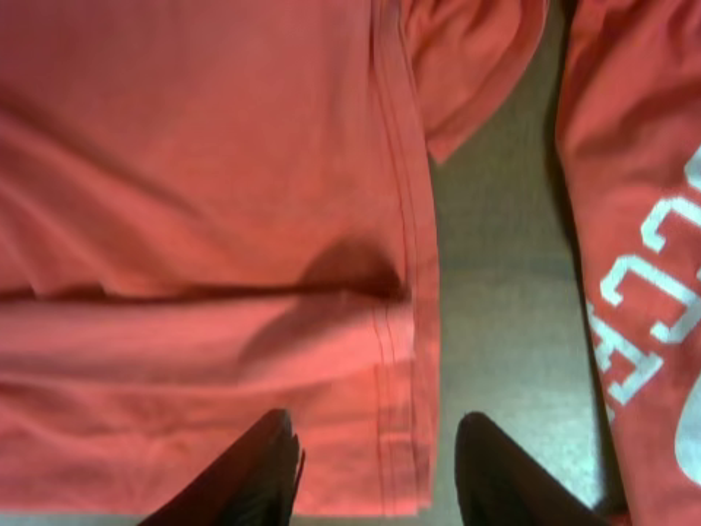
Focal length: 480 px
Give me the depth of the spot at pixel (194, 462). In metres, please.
0.28 metres

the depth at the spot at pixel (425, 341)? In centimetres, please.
27 centimetres

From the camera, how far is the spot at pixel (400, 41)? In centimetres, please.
25 centimetres

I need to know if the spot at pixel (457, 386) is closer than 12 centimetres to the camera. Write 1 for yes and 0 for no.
0

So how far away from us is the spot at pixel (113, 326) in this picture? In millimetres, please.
275 millimetres

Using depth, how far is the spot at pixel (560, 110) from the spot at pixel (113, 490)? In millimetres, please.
334 millimetres

